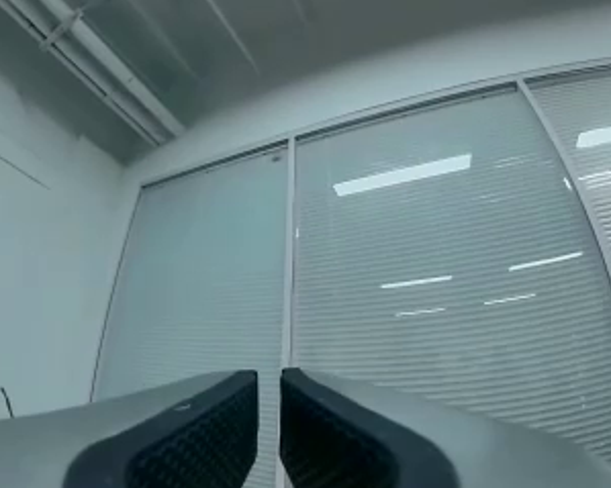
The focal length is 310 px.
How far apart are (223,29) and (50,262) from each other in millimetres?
2076

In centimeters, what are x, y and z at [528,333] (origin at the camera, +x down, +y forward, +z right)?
(27.9, 83.6, 67.4)

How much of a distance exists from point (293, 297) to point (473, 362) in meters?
0.65

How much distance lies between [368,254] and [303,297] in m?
0.29

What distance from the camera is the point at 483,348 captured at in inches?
34.37

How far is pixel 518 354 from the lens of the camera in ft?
2.71

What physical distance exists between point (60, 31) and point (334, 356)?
79.11 inches

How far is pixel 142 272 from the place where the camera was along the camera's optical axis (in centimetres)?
155.2

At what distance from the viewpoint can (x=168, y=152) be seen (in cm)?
191.2

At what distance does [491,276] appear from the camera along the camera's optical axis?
943 mm

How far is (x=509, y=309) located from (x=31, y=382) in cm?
209.2

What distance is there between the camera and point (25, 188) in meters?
1.32

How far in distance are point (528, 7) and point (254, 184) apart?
189.0 centimetres

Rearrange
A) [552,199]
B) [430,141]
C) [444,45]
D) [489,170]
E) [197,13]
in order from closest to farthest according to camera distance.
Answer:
[552,199] → [489,170] → [430,141] → [444,45] → [197,13]

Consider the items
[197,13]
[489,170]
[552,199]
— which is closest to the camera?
[552,199]

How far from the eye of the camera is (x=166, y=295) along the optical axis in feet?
4.66

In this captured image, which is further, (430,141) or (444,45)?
(444,45)

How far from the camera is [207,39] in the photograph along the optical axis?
6.918 ft

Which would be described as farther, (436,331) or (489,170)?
(489,170)

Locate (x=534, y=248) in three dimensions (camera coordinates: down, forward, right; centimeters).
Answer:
(2.5, 91.8, 75.7)

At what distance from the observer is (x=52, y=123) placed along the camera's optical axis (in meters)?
1.51

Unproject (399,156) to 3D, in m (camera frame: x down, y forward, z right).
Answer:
(-0.363, 1.250, 0.399)

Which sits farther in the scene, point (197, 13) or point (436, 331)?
point (197, 13)
